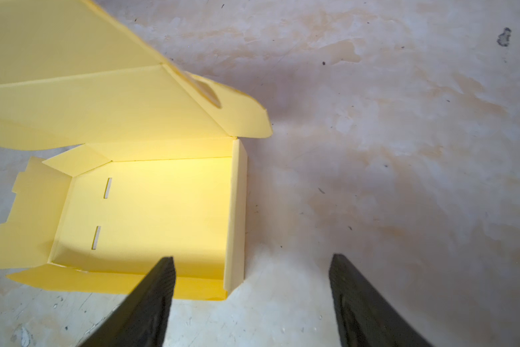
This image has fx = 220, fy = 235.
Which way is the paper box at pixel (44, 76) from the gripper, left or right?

Left, judging by the image.

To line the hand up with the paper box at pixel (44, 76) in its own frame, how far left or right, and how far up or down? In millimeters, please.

It's 86 mm to the left and 70 mm up.

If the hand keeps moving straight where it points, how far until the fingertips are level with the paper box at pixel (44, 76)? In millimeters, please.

About 32 mm along the axis.

